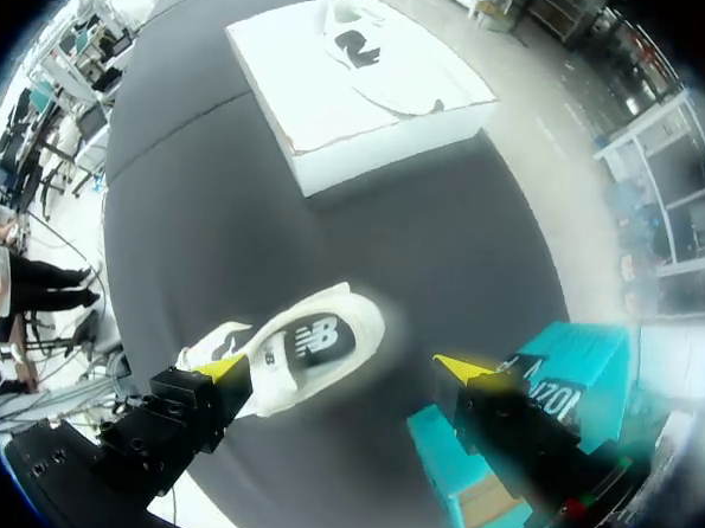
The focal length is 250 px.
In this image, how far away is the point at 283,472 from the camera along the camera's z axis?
0.841 ft

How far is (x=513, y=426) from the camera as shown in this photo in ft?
0.17

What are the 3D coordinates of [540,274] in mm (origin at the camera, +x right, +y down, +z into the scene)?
(296, 14, 310)

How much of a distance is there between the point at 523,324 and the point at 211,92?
26.06 inches

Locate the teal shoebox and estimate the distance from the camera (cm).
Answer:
[542, 391], 17.6 cm

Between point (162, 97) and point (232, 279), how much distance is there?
18.57 inches

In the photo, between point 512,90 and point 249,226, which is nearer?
point 249,226

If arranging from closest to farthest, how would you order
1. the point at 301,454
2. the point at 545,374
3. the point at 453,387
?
the point at 453,387
the point at 545,374
the point at 301,454

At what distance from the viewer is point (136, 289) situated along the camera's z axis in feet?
0.92

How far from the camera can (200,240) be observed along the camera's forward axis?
11.65 inches

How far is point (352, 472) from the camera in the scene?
0.857 ft

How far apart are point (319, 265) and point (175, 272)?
0.21m

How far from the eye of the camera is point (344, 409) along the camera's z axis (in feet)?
0.90

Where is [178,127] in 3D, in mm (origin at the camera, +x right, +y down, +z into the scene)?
(-313, -253, 322)

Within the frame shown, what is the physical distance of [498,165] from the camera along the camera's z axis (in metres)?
0.33

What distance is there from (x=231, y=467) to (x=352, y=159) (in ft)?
1.52

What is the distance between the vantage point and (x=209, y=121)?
1.063 feet

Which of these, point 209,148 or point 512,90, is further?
point 512,90
